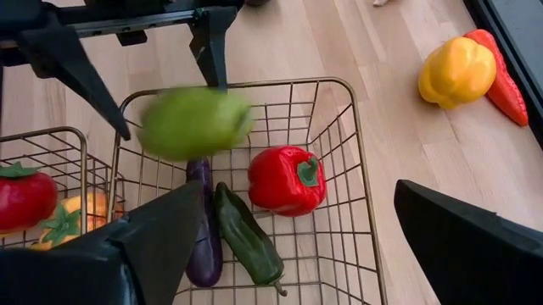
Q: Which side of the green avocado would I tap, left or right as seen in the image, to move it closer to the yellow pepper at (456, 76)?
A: left
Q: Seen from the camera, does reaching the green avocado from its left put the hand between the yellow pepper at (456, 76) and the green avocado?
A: no
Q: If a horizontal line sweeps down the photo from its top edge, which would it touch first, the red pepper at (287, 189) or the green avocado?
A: the green avocado
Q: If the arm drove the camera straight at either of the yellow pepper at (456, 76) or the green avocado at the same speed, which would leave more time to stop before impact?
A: the yellow pepper
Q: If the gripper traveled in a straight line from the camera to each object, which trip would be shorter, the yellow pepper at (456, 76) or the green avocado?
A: the green avocado
